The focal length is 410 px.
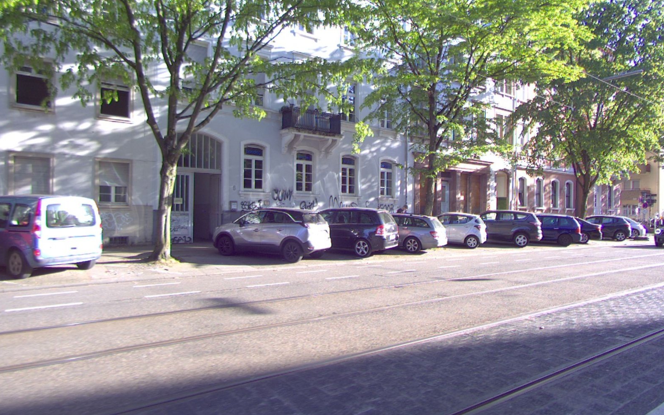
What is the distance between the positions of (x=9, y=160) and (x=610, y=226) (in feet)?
103

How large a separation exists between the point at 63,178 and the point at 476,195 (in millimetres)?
23687

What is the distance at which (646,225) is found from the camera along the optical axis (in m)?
35.2

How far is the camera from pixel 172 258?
11.7 m

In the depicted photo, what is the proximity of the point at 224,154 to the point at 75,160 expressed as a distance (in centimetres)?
543

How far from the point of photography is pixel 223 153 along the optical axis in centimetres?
1758

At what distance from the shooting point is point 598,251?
1667cm

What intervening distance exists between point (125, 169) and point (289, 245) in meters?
7.43

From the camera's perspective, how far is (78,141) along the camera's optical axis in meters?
14.5

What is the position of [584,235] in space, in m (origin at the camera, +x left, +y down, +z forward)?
(-14.32, 1.52, 23.66)

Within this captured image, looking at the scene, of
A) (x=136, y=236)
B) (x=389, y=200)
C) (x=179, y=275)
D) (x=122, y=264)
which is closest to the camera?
(x=179, y=275)

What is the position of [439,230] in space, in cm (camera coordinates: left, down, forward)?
(-416, 84, 1612)

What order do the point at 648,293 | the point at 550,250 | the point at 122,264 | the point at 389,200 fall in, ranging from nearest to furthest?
the point at 648,293 < the point at 122,264 < the point at 550,250 < the point at 389,200

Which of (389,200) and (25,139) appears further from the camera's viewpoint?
(389,200)

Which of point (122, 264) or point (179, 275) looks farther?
point (122, 264)

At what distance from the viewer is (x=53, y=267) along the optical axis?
1025cm

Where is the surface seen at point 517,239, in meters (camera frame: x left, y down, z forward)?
(-8.97, 1.49, 20.10)

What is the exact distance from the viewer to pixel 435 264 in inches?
468

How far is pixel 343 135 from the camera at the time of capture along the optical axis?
69.9ft

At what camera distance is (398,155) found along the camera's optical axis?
2353 centimetres

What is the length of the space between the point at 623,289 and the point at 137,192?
15.2 metres

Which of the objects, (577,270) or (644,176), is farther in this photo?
(644,176)

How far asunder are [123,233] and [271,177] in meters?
6.53
